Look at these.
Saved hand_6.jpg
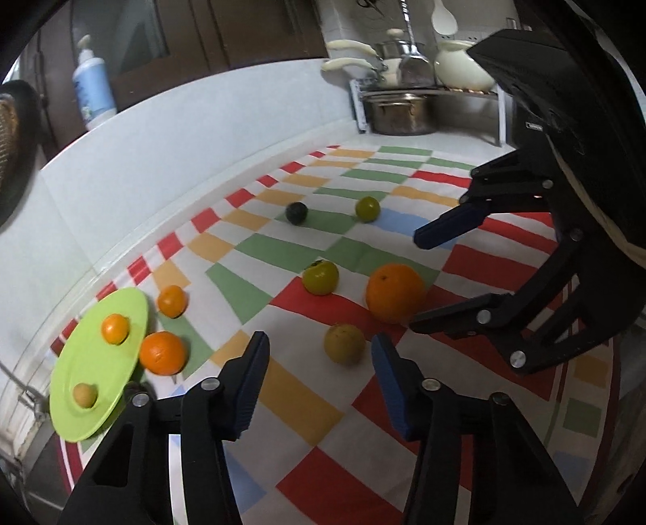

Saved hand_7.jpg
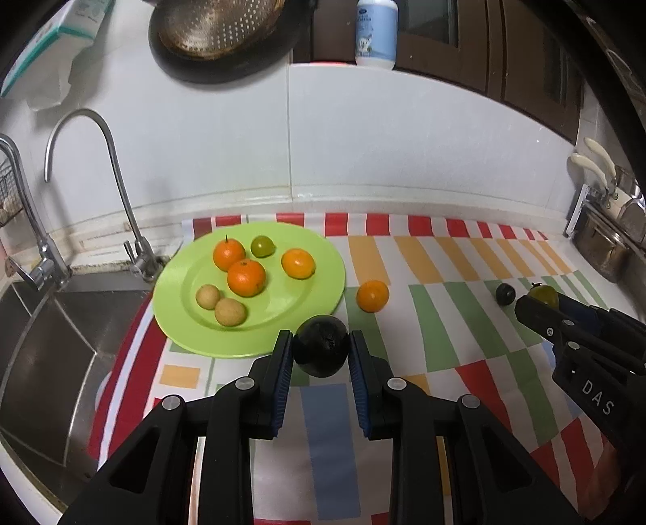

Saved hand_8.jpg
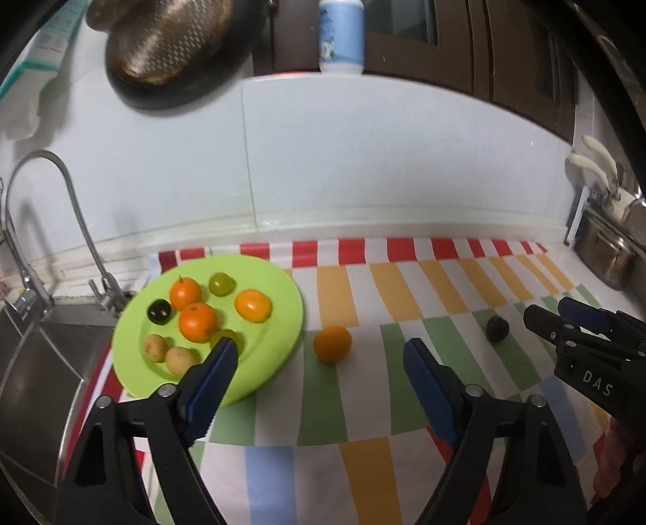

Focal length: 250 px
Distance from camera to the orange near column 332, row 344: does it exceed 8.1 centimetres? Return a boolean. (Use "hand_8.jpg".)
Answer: True
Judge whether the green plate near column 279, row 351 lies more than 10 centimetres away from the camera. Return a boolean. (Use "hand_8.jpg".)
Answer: True
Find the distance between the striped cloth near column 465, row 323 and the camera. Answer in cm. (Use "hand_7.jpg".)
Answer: 22.8 centimetres
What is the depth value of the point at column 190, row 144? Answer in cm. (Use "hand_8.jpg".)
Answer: 25.3 centimetres
